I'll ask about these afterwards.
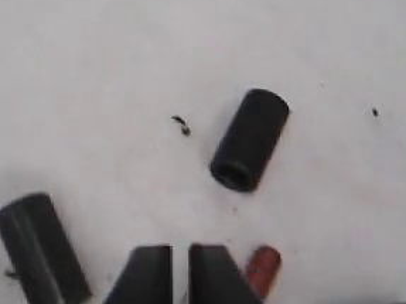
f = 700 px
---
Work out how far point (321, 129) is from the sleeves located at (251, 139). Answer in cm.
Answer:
Approximately 4.3 cm.
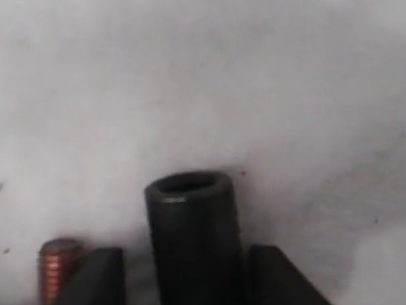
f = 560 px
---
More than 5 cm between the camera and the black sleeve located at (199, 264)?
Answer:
yes
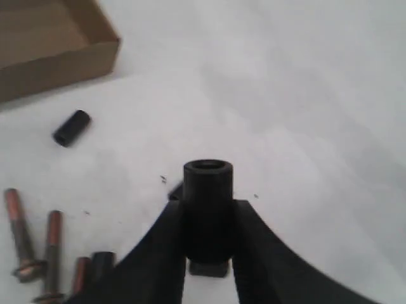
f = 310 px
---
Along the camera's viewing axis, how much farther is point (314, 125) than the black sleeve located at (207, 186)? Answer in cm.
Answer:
About 35.3 cm.
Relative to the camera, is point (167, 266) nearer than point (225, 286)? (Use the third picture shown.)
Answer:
yes
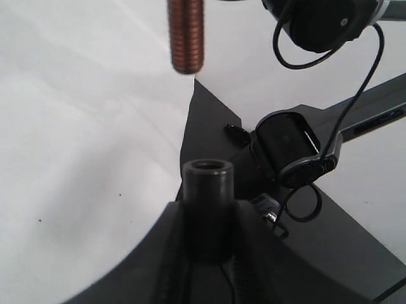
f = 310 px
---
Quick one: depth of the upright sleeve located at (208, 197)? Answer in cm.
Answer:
About 10.3 cm.
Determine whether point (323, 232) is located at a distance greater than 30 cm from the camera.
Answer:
yes
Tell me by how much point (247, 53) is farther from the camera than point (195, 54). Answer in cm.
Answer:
By about 56.6 cm.
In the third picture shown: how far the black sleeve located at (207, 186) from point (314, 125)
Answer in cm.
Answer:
I get 38.9 cm.
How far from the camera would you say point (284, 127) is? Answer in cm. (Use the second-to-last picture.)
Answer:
Its depth is about 43.2 cm.
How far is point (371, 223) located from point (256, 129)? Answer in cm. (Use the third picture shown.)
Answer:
Straight line: 19.2 cm.
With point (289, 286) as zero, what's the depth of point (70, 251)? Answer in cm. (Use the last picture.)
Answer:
Roughly 19.6 cm farther from the camera.
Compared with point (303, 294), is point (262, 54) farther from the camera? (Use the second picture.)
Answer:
yes
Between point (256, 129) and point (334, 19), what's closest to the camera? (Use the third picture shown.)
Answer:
Point (256, 129), I think.
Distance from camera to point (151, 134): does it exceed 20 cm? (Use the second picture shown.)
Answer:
no
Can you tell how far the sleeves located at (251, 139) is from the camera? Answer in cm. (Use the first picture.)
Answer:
It's 23.6 cm away.
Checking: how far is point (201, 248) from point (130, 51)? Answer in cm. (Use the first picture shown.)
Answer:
Somewhere around 15.0 cm.
